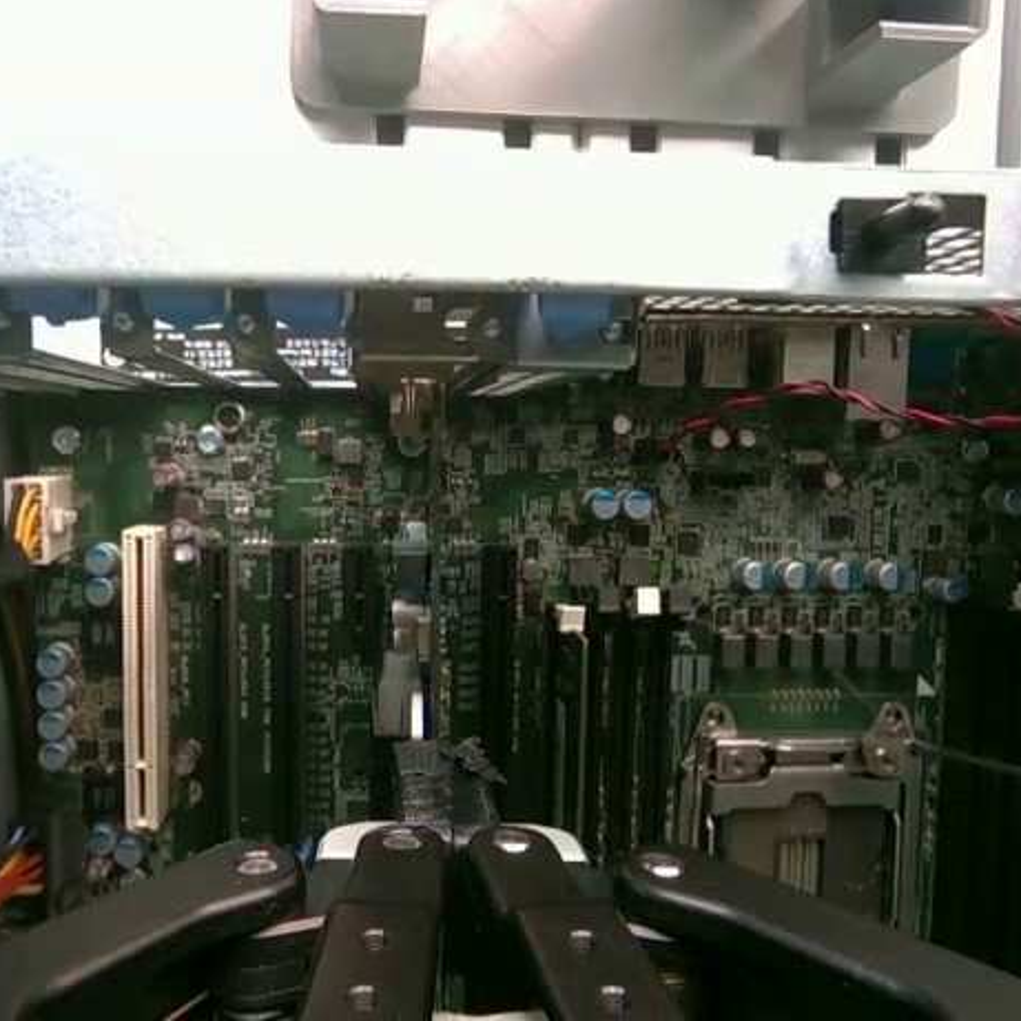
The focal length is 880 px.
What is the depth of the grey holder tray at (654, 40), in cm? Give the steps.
Real span ≈ 18.7 cm
Opposite edges: (293, 46), (964, 46)
Span in the image = 964 - 293 = 671 px
Distance from the camera = focal length × real span / span in the image = 880 × 18.7 / 671 = 24.5 cm
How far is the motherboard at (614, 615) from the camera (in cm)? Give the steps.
Real span ≈ 27.2 cm
Opposite edges: (39, 588), (942, 631)
Span in the image = √((942 - 39)² + (631 - 588)²) = 904 px
Distance from the camera = focal length × real span / span in the image = 880 × 27.2 / 904 = 26.5 cm
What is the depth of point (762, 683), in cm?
26.4
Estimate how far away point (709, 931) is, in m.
0.09
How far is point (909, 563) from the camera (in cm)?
26.3
